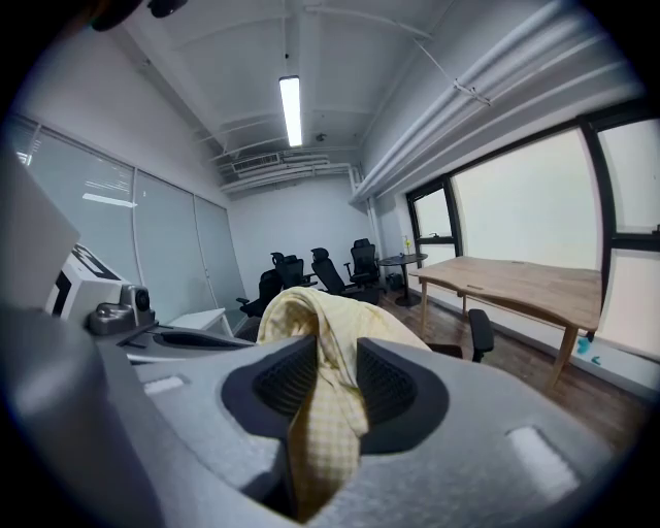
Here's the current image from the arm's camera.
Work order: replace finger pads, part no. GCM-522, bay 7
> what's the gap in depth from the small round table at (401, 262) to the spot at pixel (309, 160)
About 0.9 m further away.
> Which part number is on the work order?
GCM-522
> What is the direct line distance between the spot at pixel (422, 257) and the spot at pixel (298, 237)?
Estimated: 2.7 m.
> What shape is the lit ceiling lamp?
It's a long, narrow rectangle.
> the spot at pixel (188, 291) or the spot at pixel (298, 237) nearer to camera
The spot at pixel (188, 291) is closest.
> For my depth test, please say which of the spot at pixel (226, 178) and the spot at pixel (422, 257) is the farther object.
The spot at pixel (226, 178).
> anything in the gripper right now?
Yes, a pale yellow checked cloth is between its jaws.
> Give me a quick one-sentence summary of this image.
A wide-angle view past a gripper into an office-like room with black swivel chairs, a wooden table, a small dark table, frosted glass panels and large windows.
